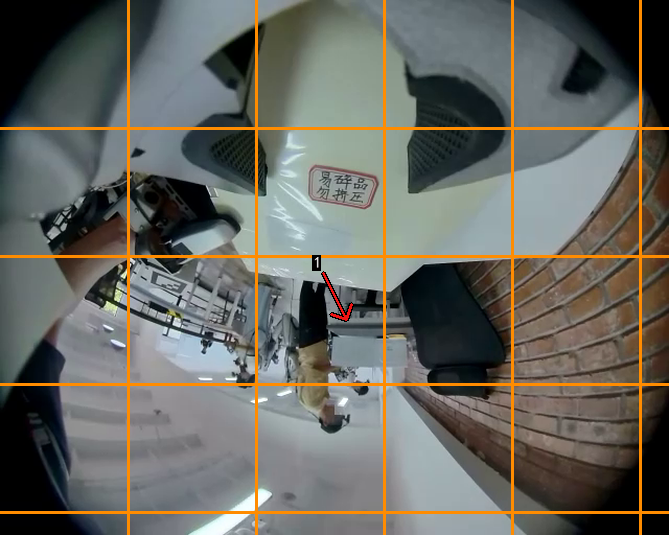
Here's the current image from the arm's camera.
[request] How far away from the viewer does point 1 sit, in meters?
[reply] 1.02 m
